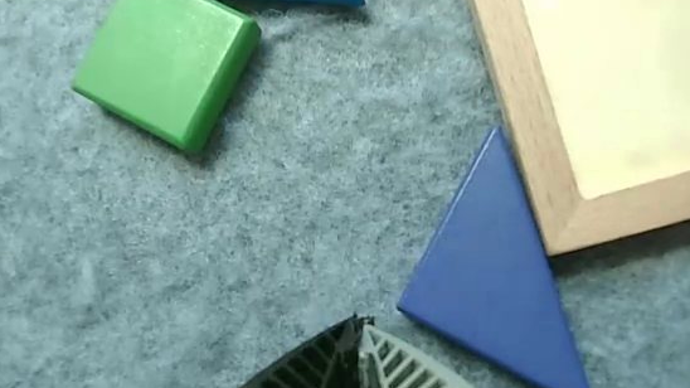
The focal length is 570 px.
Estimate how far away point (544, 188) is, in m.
0.126
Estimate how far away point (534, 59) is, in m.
0.131
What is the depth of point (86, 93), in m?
0.139
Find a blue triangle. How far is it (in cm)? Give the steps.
Location: (497, 281)
Edge pixels: (405, 314), (549, 267)
Span in the image = sqrt((549 - 405)^2 + (314 - 267)^2) = 151 px
True span ≈ 3.3 cm
Distance from the camera = focal length * true span / span in the image = 570 * 3.3 / 151 = 12.5 cm
